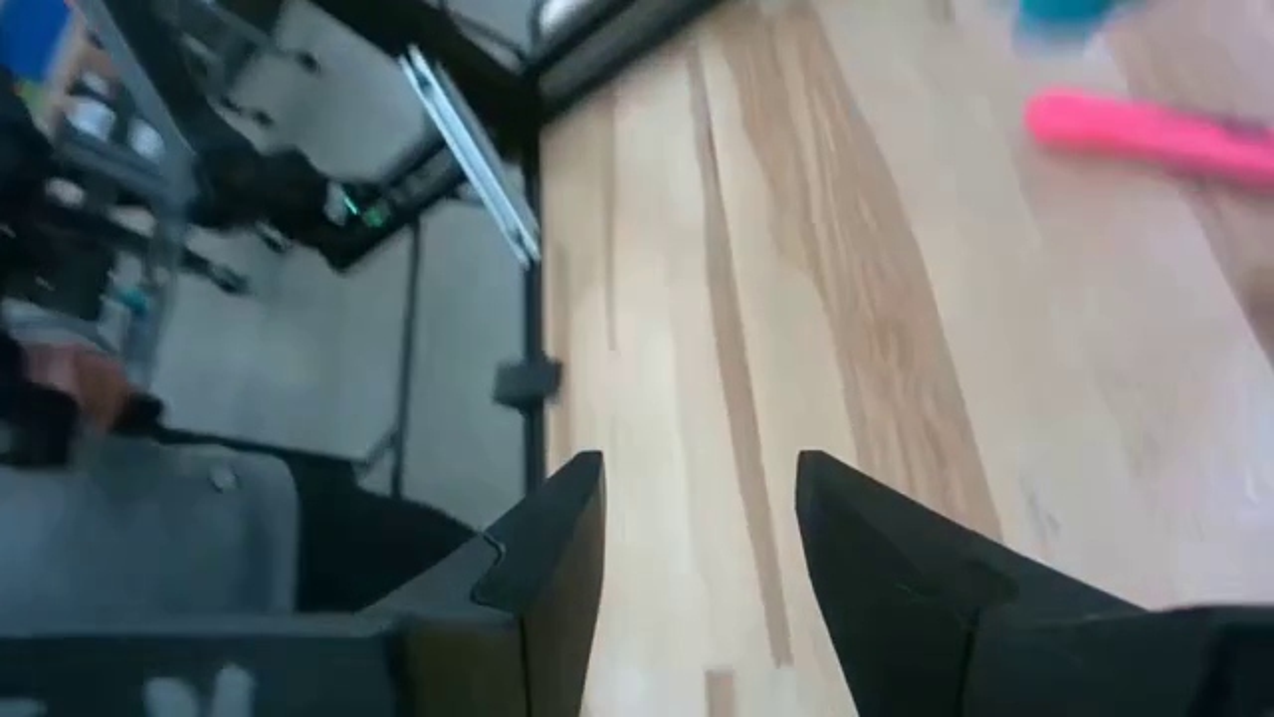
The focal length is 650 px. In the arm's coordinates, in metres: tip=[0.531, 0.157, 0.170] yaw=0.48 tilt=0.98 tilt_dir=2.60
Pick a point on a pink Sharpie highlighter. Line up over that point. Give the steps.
Pink Sharpie highlighter: at (1197, 142)
Spot straight below the gripper: (964, 569)
Error right in the image ≈ 0.104 m
Error up in the image ≈ 0.125 m
Image right, in the arm's axes = (cos(yaw), sin(yaw)) = (cos(0.48), sin(0.48)) = (0.887, 0.462)
Image up, in the arm's axes = (-sin(yaw), cos(yaw)) = (-0.462, 0.887)
Move = error right × image right + error up × image up = 0.104 × (0.887, 0.462) + 0.125 × (-0.462, 0.887) = (0.034, 0.159) m
New position = tip + move = (0.531, 0.157) + (0.034, 0.159) = (0.565, 0.316) m
Distance to move = √(0.034² + 0.159²) = 0.163 m
Already lined up (within 0.02 m)? 0.163 ≥ 0.02, so no
